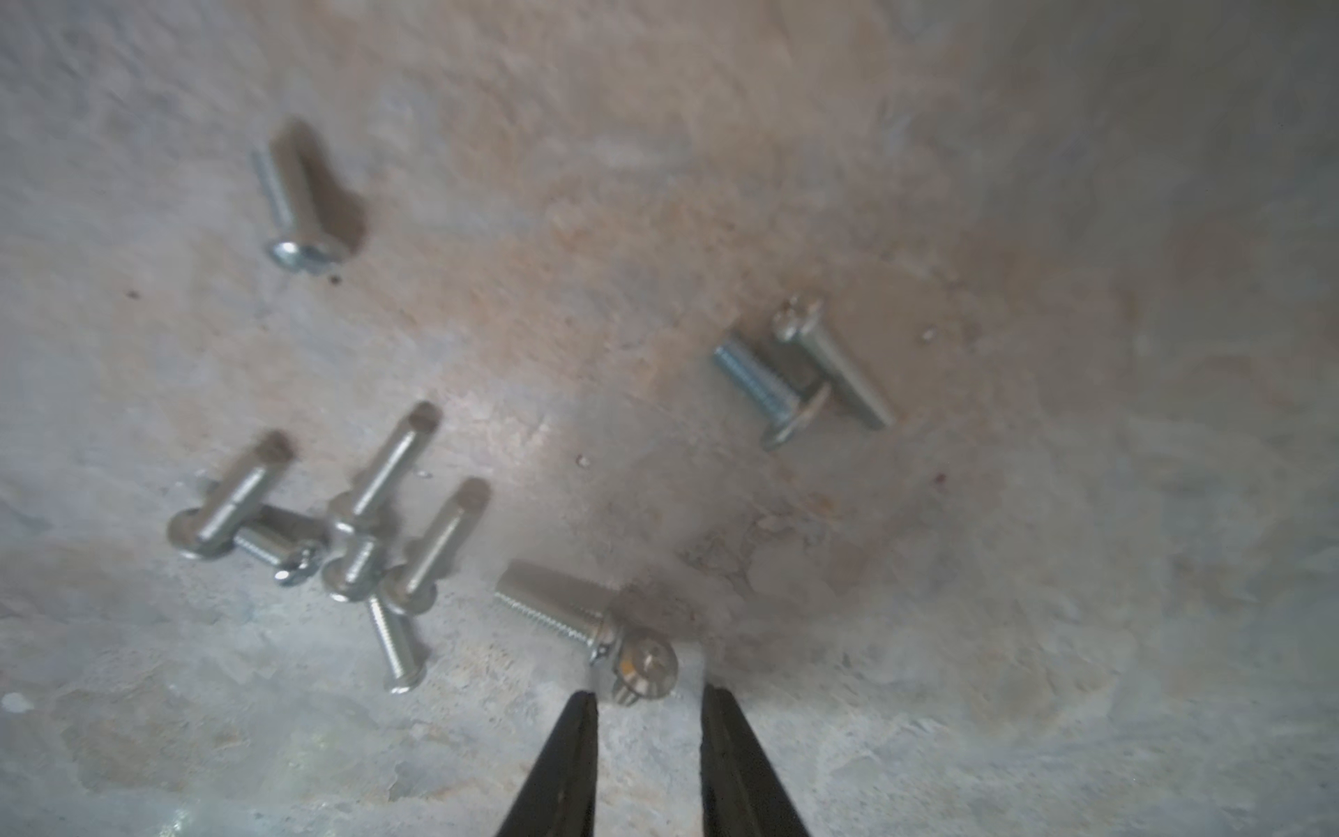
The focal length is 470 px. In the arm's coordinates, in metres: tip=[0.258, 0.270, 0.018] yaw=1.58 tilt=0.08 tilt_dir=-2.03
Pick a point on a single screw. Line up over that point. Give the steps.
Single screw: pixel (297, 210)
Where the gripper would land: (654, 689)
Offset right in the image ~ -0.047 m
Offset up in the image ~ 0.085 m
Image right, in the arm's axes = (cos(yaw), sin(yaw)) = (cos(1.58), sin(1.58)) = (-0.009, 1.000)
Image up, in the arm's axes = (-sin(yaw), cos(yaw)) = (-1.000, -0.009)
Move = offset right * image right + offset up * image up = -0.047 * (-0.009, 1.000) + 0.085 * (-1.000, -0.009) = (-0.085, -0.048) m
Goal = tip + move = (0.258, 0.270) + (-0.085, -0.048) = (0.173, 0.222) m
Length of the move = sqrt((-0.085)**2 + (-0.048)**2) = 0.098 m
Lined up before the move (within 0.02 m)? 0.098 >= 0.02, so no
